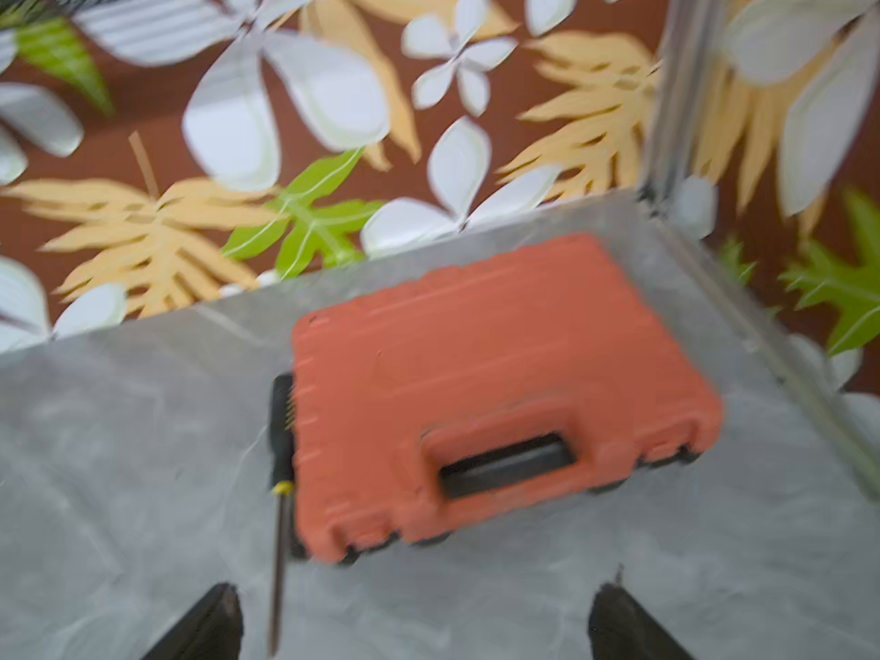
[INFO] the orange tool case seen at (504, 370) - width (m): 0.185
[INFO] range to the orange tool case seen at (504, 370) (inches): 12.4
